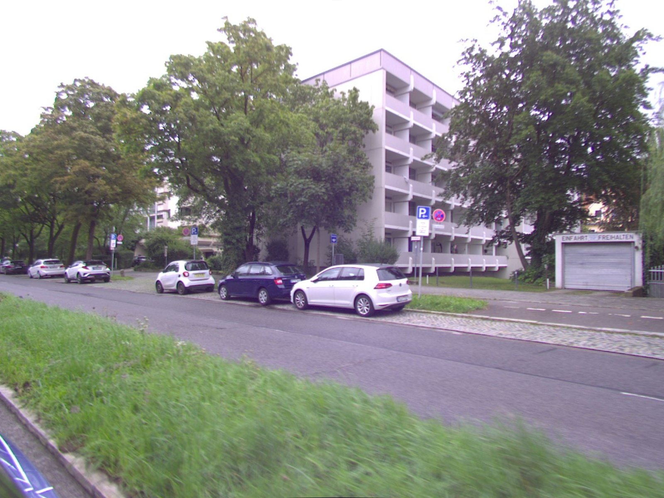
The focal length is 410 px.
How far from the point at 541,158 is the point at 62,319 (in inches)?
796

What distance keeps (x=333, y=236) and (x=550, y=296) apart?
43.3 ft

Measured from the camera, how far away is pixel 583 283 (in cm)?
1978

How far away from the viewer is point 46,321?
6958 mm

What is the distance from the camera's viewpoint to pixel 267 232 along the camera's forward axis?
30564 mm

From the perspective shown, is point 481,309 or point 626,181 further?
point 626,181

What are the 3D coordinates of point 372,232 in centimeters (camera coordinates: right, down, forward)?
(277, -107, 2788)

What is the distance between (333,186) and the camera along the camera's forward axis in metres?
16.2

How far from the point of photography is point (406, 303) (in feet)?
38.6

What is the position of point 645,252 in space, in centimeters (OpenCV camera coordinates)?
(1381, 14, 1803)

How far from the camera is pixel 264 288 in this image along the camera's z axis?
15.1m

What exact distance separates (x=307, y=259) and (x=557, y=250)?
16.1 metres

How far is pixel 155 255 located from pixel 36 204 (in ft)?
44.7

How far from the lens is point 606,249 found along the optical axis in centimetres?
1918

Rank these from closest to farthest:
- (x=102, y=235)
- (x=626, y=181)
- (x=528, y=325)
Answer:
(x=528, y=325)
(x=626, y=181)
(x=102, y=235)

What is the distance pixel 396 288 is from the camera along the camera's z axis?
11497mm

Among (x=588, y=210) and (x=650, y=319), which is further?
(x=588, y=210)

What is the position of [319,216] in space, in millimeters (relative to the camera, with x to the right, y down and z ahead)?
(-469, -1225, 16263)

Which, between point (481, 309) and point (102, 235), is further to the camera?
point (102, 235)

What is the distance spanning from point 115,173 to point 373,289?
103 ft

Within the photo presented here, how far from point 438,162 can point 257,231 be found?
16385mm

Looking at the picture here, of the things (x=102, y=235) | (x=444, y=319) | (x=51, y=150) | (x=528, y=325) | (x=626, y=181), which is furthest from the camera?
(x=102, y=235)

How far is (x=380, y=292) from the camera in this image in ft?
36.9
